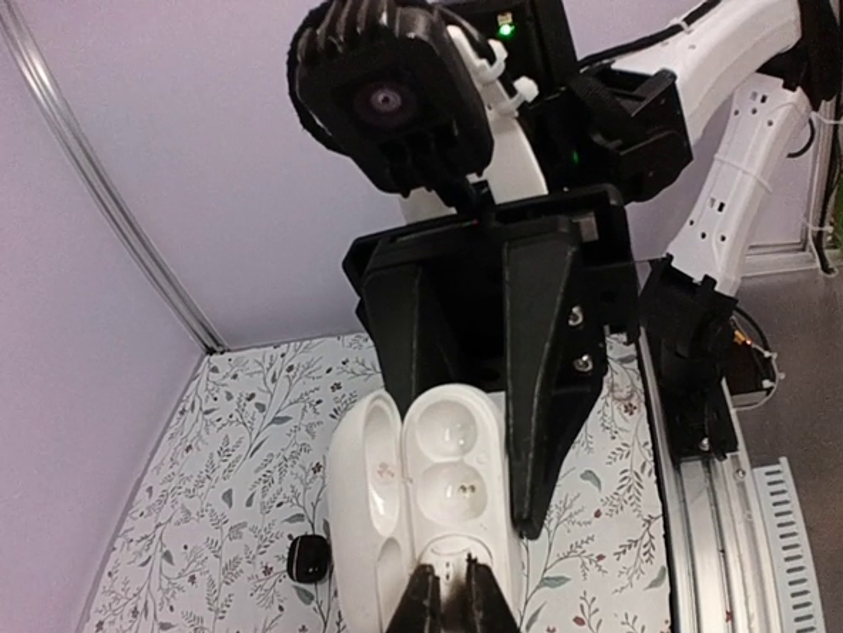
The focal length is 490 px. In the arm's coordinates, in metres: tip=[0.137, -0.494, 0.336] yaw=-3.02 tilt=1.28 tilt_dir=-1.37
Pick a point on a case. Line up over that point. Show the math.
Case: at (456, 478)
Going straight down, the gripper lands: below the picture
Error right in the picture ≈ 0.003 m
Error up in the picture ≈ 0.023 m
Picture right, in the arm's axes = (cos(yaw), sin(yaw)) = (cos(-3.02), sin(-3.02)) = (-0.993, -0.121)
Picture up, in the arm's axes = (-sin(yaw), cos(yaw)) = (0.121, -0.993)
Move = error right * picture right + error up * picture up = 0.003 * (-0.993, -0.121) + 0.023 * (0.121, -0.993) = (0.000, -0.023) m
Target = tip + move = (0.137, -0.494) + (0.000, -0.023) = (0.137, -0.517) m
Length of the move = sqrt(0.000^2 + (-0.023)^2) = 0.023 m
Lined up to begin with (within 0.02 m)? 0.023 >= 0.02, so no
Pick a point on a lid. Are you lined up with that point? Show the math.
Lid: at (363, 493)
Going straight down, the gripper lands: below the picture
Error right in the picture ≈ -0.014 m
Error up in the picture ≈ 0.015 m
Picture right, in the arm's axes = (cos(yaw), sin(yaw)) = (cos(-3.02), sin(-3.02)) = (-0.993, -0.121)
Picture up, in the arm's axes = (-sin(yaw), cos(yaw)) = (0.121, -0.993)
Move = error right * picture right + error up * picture up = -0.014 * (-0.993, -0.121) + 0.015 * (0.121, -0.993) = (0.016, -0.013) m
Target = tip + move = (0.137, -0.494) + (0.016, -0.013) = (0.153, -0.507) m
Length of the move = sqrt(0.016^2 + (-0.013)^2) = 0.021 m
Lined up (within 0.02 m)? 0.021 >= 0.02, so no
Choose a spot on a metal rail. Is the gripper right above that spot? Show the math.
Metal rail: at (712, 542)
Going straight down, the gripper lands: below the picture
Error right in the picture ≈ 0.150 m
Error up in the picture ≈ 0.108 m
Picture right, in the arm's axes = (cos(yaw), sin(yaw)) = (cos(-3.02), sin(-3.02)) = (-0.993, -0.121)
Picture up, in the arm's axes = (-sin(yaw), cos(yaw)) = (0.121, -0.993)
Move = error right * picture right + error up * picture up = 0.150 * (-0.993, -0.121) + 0.108 * (0.121, -0.993) = (-0.136, -0.125) m
Target = tip + move = (0.137, -0.494) + (-0.136, -0.125) = (0.001, -0.619) m
Length of the move = sqrt((-0.136)^2 + (-0.125)^2) = 0.185 m
Lined up (within 0.02 m)? 0.185 >= 0.02, so no
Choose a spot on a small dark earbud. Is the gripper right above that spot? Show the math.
Small dark earbud: at (308, 559)
Going straight down, the gripper lands: below the picture
Error right in the picture ≈ -0.234 m
Error up in the picture ≈ 0.138 m
Picture right, in the arm's axes = (cos(yaw), sin(yaw)) = (cos(-3.02), sin(-3.02)) = (-0.993, -0.121)
Picture up, in the arm's axes = (-sin(yaw), cos(yaw)) = (0.121, -0.993)
Move = error right * picture right + error up * picture up = -0.234 * (-0.993, -0.121) + 0.138 * (0.121, -0.993) = (0.249, -0.109) m
Target = tip + move = (0.137, -0.494) + (0.249, -0.109) = (0.386, -0.603) m
Length of the move = sqrt(0.249^2 + (-0.109)^2) = 0.272 m
Lined up (within 0.02 m)? 0.272 >= 0.02, so no
